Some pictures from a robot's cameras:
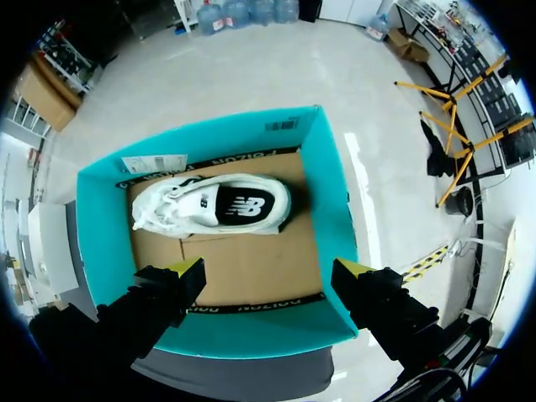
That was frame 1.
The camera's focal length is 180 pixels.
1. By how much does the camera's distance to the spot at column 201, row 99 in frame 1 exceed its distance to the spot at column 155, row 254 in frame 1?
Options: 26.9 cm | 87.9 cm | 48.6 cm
87.9 cm
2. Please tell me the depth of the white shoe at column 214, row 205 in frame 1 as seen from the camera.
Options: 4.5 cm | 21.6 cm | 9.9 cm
21.6 cm
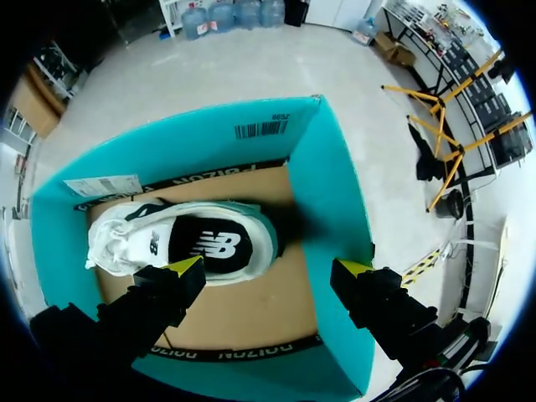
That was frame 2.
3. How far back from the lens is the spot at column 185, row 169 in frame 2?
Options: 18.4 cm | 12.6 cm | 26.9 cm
18.4 cm
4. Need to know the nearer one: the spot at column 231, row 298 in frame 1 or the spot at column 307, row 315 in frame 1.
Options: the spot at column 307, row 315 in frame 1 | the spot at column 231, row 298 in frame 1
the spot at column 307, row 315 in frame 1
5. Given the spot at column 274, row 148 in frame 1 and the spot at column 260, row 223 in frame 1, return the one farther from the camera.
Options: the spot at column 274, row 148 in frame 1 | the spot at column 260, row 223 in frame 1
the spot at column 274, row 148 in frame 1
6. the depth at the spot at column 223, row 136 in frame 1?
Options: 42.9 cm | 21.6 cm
21.6 cm
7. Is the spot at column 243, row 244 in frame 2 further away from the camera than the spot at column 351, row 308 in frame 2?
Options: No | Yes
Yes
